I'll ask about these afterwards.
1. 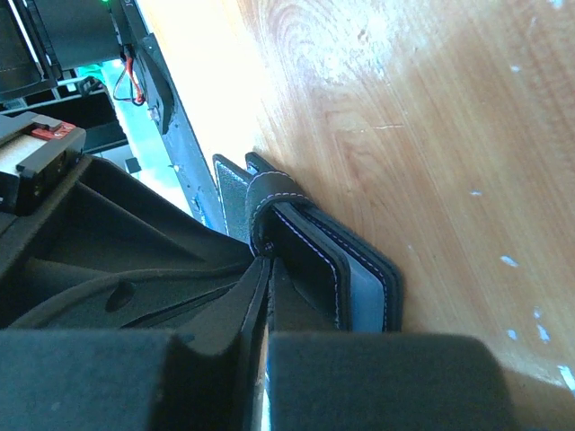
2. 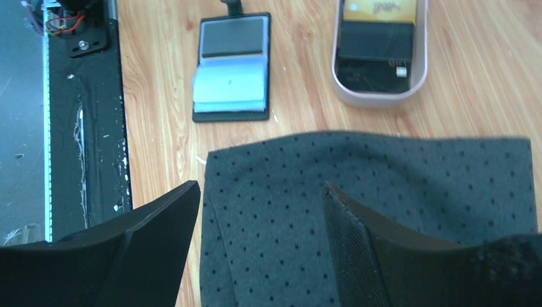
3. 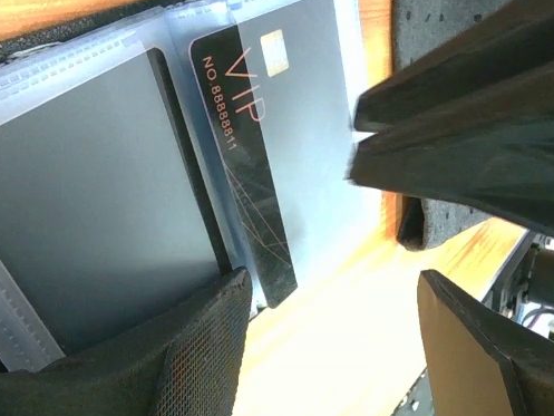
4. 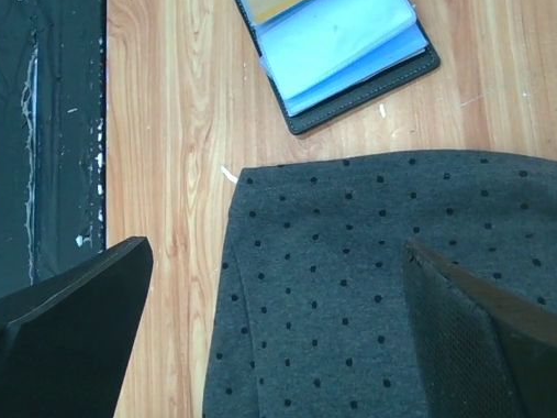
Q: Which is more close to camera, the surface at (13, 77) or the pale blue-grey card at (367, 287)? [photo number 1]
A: pale blue-grey card at (367, 287)
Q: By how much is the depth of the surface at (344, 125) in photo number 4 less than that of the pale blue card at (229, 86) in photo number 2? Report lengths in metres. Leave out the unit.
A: 0.052
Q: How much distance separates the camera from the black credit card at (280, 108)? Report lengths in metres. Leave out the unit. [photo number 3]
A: 0.140
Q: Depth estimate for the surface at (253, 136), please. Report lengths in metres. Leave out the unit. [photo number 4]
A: 0.327
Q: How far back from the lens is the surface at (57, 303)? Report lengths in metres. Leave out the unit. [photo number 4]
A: 0.095
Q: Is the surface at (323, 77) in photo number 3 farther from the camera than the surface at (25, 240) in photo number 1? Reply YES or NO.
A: YES.
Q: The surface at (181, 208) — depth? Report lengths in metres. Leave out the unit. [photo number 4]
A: 0.341
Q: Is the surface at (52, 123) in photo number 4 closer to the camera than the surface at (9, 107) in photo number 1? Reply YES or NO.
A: NO.
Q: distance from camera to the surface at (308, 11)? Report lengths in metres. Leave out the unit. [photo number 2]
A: 0.380
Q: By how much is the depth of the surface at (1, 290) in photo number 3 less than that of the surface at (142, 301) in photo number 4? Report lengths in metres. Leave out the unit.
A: 0.047
